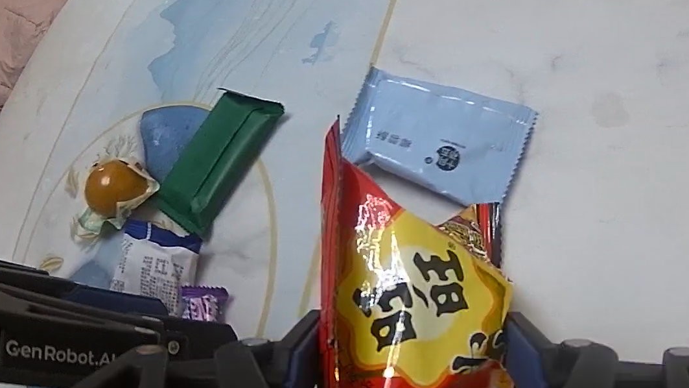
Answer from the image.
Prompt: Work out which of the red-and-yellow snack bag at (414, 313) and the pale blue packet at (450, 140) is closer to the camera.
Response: red-and-yellow snack bag

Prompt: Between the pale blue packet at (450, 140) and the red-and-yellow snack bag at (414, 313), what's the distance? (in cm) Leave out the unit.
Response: 11.8

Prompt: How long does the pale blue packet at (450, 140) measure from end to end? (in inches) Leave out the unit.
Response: 3.3

